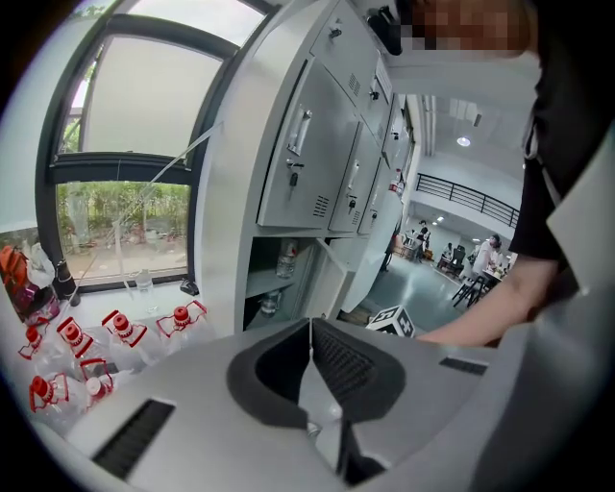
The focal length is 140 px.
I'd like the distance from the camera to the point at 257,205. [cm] roughly 28.8 centimeters
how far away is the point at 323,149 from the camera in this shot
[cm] roughly 34.3 centimeters
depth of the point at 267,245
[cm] roughly 65.5 centimeters
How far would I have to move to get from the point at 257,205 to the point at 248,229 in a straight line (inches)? roughly 2.1 inches
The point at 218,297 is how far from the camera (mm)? roughly 426 millimeters
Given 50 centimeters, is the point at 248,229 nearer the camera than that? yes
